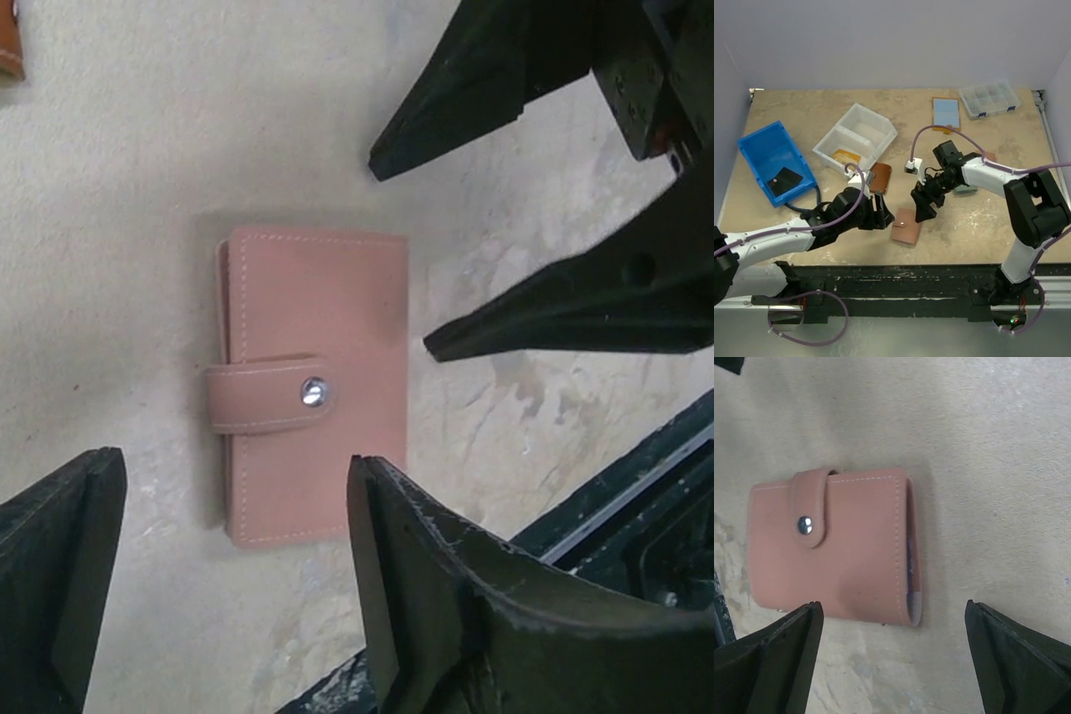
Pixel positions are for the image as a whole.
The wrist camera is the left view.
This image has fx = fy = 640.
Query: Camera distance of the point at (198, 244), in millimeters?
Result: about 208mm
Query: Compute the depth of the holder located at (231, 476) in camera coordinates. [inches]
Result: about 8.1in
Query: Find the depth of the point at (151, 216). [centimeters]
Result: about 19.7cm
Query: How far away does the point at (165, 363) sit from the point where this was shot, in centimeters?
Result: about 20.2cm
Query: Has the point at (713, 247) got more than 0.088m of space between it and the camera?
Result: yes
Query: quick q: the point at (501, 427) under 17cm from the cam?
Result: no
